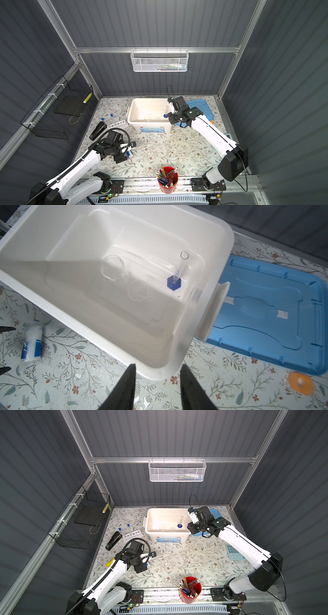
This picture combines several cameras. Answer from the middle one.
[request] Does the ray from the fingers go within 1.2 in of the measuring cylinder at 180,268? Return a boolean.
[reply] false
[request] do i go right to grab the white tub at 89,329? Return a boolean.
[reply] false
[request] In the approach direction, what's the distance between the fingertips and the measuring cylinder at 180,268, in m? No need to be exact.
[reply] approximately 0.19 m
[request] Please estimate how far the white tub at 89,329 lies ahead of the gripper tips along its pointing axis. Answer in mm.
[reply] approximately 60 mm
